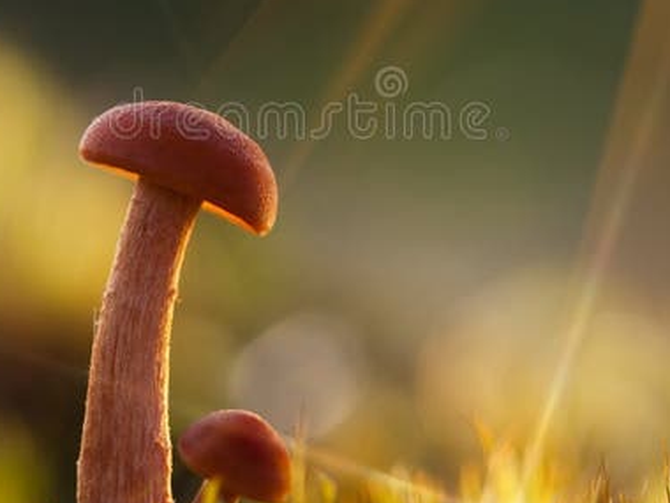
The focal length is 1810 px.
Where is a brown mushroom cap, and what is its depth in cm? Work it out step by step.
Location: (187, 157)
Endpoints: (96, 119), (277, 196)
Size in pixels = √((277 − 96)² + (196 − 119)²) = 197 px
True size ≈ 1.9 cm
Distance = focal length × true size ÷ size in pixels = 1810 × 1.9 ÷ 197 = 17.5 cm
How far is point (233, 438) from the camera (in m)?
0.171
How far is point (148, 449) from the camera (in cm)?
17.3
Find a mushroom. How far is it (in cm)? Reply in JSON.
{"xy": [141, 330], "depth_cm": 17.4}
